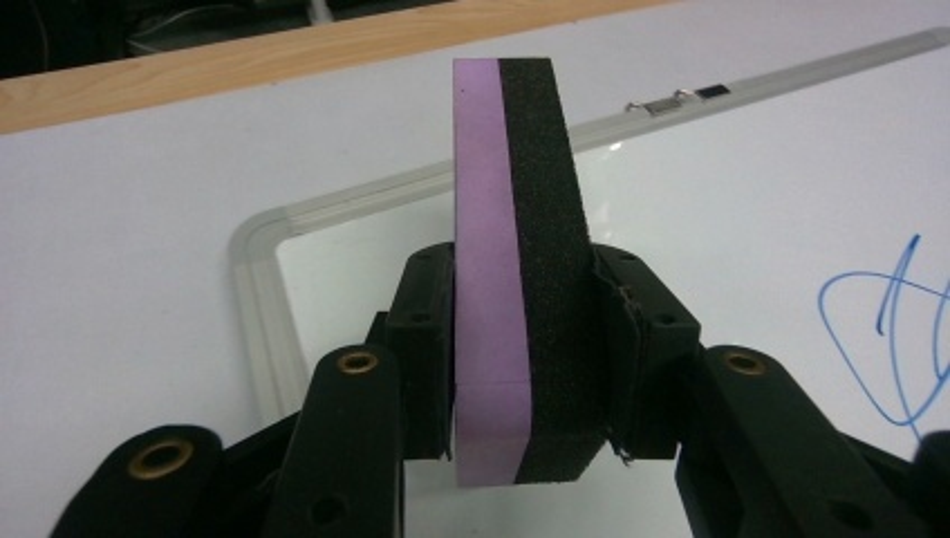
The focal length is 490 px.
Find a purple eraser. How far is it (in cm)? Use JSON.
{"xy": [494, 368], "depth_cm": 7.8}
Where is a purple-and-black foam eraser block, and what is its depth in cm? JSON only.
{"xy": [529, 337], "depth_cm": 8.1}
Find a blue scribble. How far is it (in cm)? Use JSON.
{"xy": [886, 328], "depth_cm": 18.1}
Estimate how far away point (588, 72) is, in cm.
28.9
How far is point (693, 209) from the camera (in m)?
0.215
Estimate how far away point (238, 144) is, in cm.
24.7
